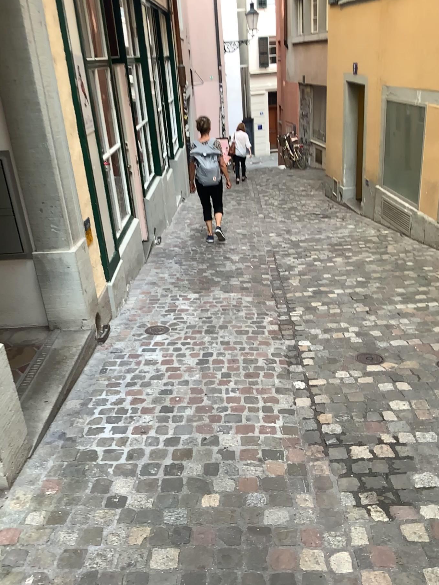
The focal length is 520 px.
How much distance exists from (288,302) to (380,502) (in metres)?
2.56

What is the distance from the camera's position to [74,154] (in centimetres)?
342

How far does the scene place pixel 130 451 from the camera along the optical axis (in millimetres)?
2532

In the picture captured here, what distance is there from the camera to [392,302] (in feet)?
14.7

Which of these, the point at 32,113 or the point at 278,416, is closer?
the point at 278,416

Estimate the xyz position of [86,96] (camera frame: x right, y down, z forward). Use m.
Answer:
(-0.92, -1.36, 3.55)

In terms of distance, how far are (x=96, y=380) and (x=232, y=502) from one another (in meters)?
1.41

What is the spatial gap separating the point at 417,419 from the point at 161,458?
52.2 inches

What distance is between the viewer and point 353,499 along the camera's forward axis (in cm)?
216

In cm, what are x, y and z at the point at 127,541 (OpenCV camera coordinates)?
(-35, 95, 198)

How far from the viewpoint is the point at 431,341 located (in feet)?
12.0

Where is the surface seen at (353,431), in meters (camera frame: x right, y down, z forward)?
(0.68, 0.71, 2.63)

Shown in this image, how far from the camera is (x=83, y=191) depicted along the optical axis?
11.8 feet

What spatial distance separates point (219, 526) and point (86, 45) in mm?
3184

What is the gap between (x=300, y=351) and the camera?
362 centimetres

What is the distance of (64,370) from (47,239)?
0.86 meters

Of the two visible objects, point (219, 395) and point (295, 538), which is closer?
point (295, 538)

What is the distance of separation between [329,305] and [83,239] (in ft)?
7.10

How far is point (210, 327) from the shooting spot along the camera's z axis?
409 cm

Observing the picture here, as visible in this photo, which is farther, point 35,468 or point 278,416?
point 278,416

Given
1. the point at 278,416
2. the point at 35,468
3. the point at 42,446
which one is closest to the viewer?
the point at 35,468

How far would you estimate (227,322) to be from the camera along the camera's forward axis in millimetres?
4187

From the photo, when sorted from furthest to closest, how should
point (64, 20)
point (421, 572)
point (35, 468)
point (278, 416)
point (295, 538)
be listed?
point (64, 20) > point (278, 416) > point (35, 468) > point (295, 538) > point (421, 572)
